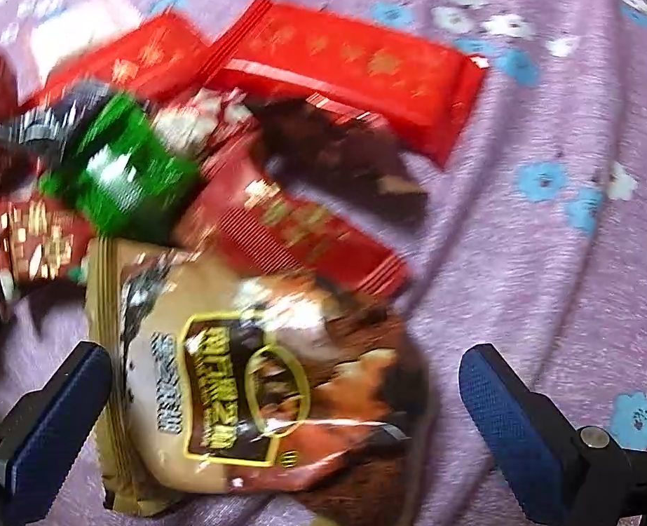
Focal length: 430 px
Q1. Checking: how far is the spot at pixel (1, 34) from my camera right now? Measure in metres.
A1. Somewhere near 0.226 meters.

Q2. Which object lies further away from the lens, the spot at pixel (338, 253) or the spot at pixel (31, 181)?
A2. It would be the spot at pixel (31, 181).

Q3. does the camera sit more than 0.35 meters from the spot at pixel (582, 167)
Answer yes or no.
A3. no

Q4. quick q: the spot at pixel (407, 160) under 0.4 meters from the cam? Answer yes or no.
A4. yes

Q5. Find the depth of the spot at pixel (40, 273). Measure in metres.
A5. Around 0.131 meters.

